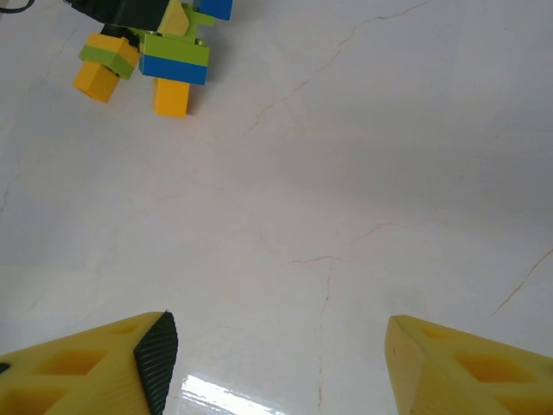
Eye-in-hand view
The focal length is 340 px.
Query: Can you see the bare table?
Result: Yes
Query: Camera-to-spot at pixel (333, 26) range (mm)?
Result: The depth is 351 mm.
